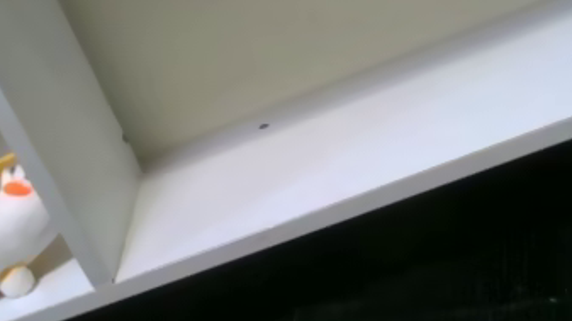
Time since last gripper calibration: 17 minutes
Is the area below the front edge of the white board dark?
Yes, the area below it is nearly black.
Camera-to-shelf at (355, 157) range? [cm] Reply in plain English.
The distance between the camera and the shelf at (355, 157) comes out to 35.5 centimeters.
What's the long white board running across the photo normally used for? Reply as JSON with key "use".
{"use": "holding or storing items"}
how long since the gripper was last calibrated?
17 minutes
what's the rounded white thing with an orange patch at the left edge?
a white toy or figurine
